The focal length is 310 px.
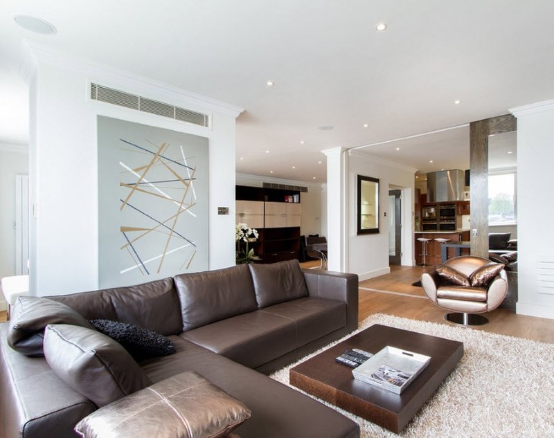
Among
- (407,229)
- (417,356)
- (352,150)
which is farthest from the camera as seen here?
(407,229)

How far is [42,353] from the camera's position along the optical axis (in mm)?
1400

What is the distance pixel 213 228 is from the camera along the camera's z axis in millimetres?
3633

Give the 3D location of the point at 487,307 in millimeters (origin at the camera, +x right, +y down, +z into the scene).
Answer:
(2302, 968, 3375)

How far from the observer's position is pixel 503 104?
3.76 metres

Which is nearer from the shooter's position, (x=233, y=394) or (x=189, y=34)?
(x=233, y=394)

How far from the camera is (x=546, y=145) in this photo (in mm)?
3799

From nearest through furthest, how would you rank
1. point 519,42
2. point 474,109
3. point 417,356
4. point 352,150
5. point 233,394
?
1. point 233,394
2. point 417,356
3. point 519,42
4. point 474,109
5. point 352,150

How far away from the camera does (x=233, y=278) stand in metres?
2.91

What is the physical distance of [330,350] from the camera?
223 cm

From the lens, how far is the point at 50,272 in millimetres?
2523

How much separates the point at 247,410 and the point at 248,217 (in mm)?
7630

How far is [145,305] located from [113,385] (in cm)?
135

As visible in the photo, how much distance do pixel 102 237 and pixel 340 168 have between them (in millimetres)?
4324

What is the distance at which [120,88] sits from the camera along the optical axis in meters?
2.94

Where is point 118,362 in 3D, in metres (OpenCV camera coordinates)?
(-0.55, 0.49, 1.07)

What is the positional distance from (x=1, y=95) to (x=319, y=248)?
5.94 metres

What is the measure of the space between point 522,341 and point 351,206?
358cm

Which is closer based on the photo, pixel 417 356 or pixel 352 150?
pixel 417 356

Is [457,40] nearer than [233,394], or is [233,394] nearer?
[233,394]

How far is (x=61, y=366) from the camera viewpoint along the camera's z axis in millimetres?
1090

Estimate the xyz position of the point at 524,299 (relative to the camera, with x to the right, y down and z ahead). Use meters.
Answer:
(3.18, 1.04, 3.97)

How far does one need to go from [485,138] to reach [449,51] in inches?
89.3
